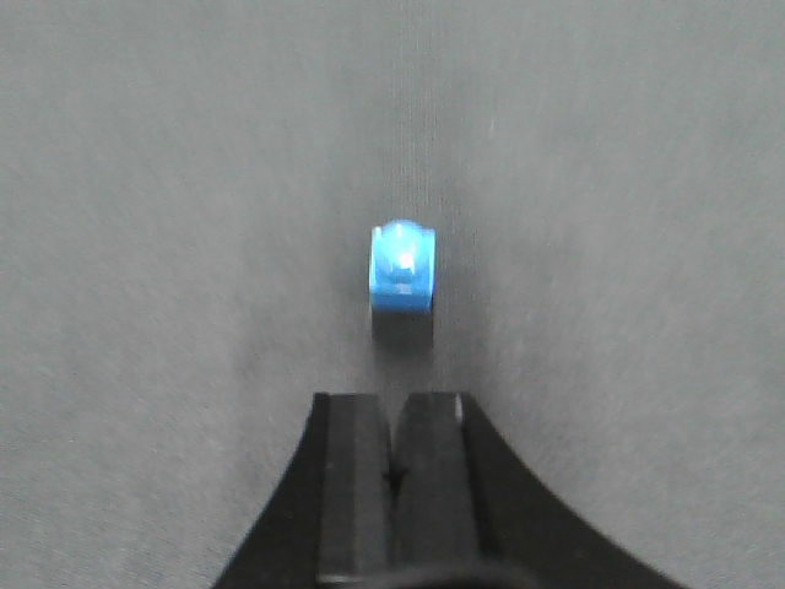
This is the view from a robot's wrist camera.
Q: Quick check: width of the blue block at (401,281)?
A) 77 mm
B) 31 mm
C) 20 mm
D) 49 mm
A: B
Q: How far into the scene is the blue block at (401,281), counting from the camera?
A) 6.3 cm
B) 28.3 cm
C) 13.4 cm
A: B
